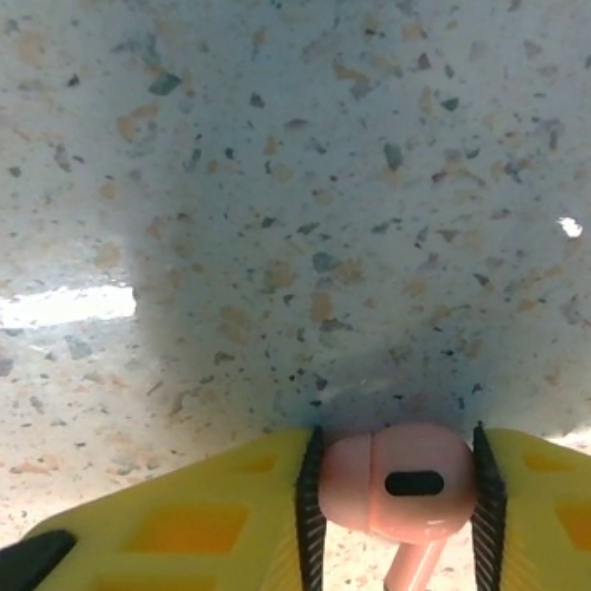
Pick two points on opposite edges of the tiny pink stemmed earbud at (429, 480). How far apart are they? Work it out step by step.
Actual span ≈ 1.8 cm
Opposite edges: (362, 532), (470, 449)
Apparent span = √((470 - 362)² + (532 - 449)²) = 136 px
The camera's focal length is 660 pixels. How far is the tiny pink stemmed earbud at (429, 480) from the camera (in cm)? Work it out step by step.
Depth = focal length × actual span / apparent span = 660 × 1.8 / 136 = 8.7 cm
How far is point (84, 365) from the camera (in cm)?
8.3
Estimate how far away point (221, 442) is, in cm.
9.1
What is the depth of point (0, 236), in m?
0.074
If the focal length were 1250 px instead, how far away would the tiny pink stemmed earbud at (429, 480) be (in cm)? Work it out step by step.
Depth = focal length × actual span / apparent span = 1250 × 1.8 / 136 = 16.5 cm
